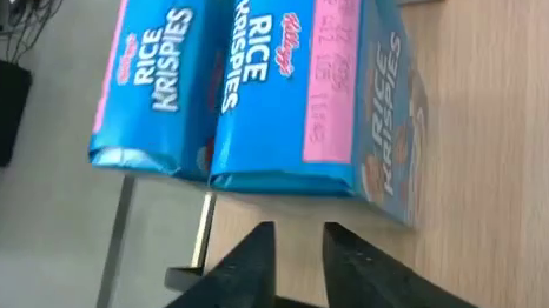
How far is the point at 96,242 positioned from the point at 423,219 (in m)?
1.755

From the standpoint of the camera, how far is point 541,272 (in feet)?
0.517

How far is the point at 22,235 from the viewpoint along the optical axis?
1.905 m

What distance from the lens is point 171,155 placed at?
11.2 centimetres

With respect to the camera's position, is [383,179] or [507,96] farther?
[507,96]

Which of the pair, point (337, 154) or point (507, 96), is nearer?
point (337, 154)

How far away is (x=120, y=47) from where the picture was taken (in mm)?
125

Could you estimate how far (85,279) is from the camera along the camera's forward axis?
1.646m

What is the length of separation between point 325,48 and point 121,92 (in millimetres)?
66

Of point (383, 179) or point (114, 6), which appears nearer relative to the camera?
point (383, 179)

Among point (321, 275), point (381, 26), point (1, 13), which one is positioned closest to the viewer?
point (381, 26)

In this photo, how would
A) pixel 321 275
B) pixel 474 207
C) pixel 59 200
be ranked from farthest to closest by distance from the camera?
pixel 59 200
pixel 321 275
pixel 474 207

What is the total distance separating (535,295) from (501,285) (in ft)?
0.041

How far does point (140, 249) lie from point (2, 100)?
121.9 cm

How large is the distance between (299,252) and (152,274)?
1432 mm

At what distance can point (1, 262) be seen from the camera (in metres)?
1.941

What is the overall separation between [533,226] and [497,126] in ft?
0.155

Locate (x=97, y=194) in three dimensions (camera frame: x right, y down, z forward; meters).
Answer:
(-0.817, 0.187, 1.723)

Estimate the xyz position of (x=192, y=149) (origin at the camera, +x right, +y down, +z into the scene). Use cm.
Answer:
(-2.5, -0.1, 11.4)

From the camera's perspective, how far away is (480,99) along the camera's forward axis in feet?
0.611

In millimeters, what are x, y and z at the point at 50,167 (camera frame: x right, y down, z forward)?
(-1154, 70, 1917)

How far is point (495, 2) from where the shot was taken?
7.69 inches

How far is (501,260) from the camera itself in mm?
165
